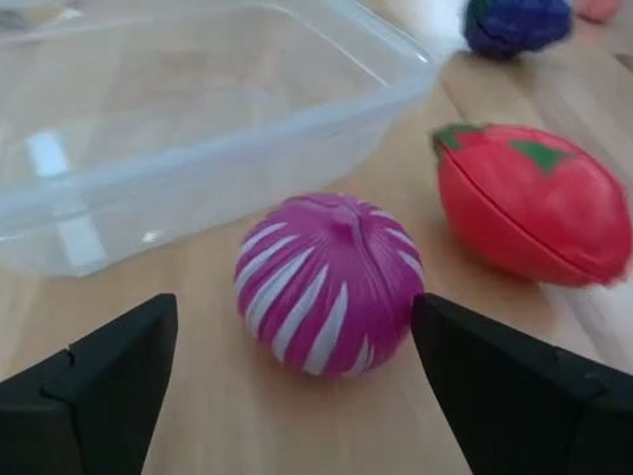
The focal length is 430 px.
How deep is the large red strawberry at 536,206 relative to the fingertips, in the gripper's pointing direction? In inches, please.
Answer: It's 1.2 inches.
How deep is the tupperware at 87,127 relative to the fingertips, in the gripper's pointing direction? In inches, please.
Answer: It's 4.3 inches.
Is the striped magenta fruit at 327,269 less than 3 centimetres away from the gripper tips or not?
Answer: Yes
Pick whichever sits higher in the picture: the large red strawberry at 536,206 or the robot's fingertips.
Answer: The large red strawberry at 536,206 is higher in the picture.
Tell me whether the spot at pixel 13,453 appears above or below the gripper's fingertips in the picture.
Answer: The spot at pixel 13,453 appears below the gripper's fingertips in the picture.
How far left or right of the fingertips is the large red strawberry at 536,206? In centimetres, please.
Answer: Should be 7.6 centimetres right.
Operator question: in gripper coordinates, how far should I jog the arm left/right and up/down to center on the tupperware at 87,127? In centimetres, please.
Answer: It's 9.1 centimetres left and 3.8 centimetres up in the gripper's frame.
